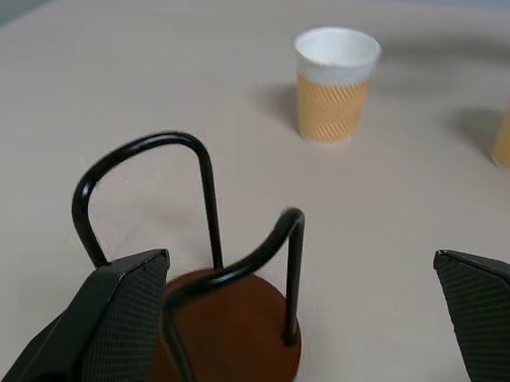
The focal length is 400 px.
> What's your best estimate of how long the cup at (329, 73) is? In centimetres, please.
10 cm
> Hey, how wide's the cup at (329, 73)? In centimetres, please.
6 cm
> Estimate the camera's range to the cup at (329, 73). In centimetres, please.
32 cm
